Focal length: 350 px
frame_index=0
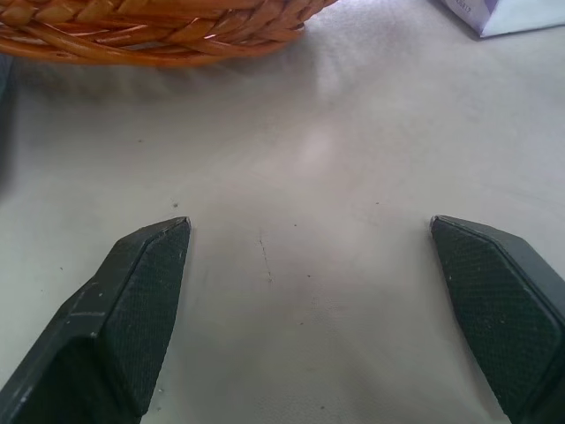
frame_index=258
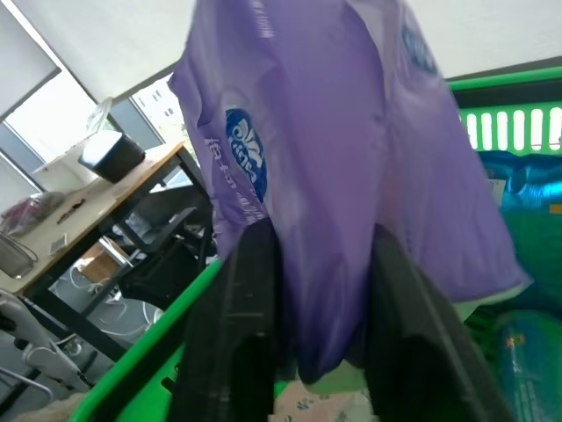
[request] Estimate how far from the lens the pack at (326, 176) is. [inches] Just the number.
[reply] 3.0
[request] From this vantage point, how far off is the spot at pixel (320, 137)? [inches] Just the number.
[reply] 3.1
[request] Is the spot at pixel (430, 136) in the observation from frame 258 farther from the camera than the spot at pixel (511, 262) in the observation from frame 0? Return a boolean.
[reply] True
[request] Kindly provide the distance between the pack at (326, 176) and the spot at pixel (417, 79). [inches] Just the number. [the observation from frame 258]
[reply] 2.2
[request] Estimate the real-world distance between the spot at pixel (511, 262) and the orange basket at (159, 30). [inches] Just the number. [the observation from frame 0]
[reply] 4.7
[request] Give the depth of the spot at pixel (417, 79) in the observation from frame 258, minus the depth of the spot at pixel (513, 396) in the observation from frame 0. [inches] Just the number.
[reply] 1.5
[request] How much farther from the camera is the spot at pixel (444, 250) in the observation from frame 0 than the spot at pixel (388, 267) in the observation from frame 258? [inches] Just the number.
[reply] 1.0
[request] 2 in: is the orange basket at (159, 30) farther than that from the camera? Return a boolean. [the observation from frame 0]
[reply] True
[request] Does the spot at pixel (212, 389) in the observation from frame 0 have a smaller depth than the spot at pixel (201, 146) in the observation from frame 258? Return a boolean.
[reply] True
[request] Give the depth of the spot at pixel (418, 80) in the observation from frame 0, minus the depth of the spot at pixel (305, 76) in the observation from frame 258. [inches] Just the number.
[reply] 2.8
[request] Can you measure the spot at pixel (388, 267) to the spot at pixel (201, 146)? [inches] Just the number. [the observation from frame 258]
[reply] 3.9
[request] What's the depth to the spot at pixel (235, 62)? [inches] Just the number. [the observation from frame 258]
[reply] 3.6
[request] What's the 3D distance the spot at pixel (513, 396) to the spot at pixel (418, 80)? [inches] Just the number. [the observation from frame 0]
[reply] 5.0
